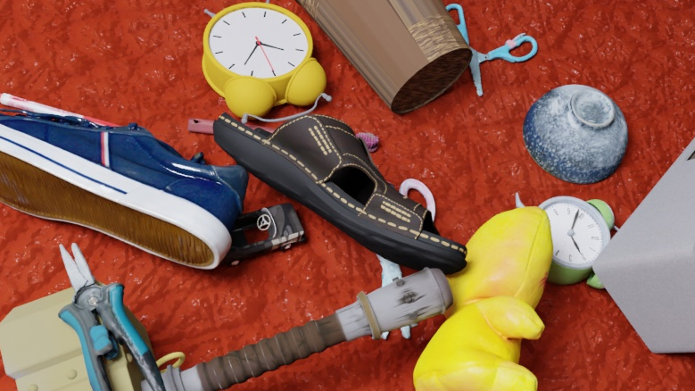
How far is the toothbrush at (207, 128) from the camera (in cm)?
81.8
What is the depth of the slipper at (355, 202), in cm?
71.0
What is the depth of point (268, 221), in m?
0.731
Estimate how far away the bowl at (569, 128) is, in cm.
86.2
